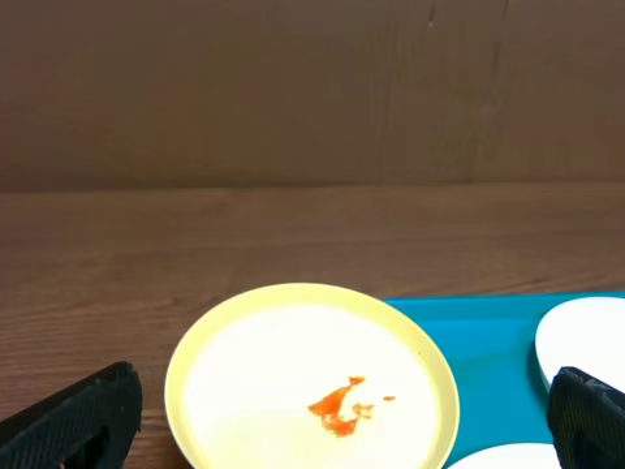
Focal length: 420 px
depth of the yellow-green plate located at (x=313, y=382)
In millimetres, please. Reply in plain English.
The yellow-green plate located at (x=313, y=382) sits 294 millimetres from the camera.

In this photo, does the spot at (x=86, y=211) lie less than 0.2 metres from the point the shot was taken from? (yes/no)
no

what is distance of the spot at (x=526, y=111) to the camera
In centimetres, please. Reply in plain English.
The distance from the camera to the spot at (x=526, y=111) is 59.1 centimetres.

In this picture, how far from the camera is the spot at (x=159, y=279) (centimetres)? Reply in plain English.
Along the camera's viewing axis, the spot at (x=159, y=279) is 42.1 centimetres out.

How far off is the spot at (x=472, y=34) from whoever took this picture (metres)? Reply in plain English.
The depth of the spot at (x=472, y=34) is 0.531 metres.

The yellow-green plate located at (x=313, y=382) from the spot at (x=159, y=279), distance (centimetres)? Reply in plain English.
A straight line from the yellow-green plate located at (x=313, y=382) to the spot at (x=159, y=279) would be 20.4 centimetres long.

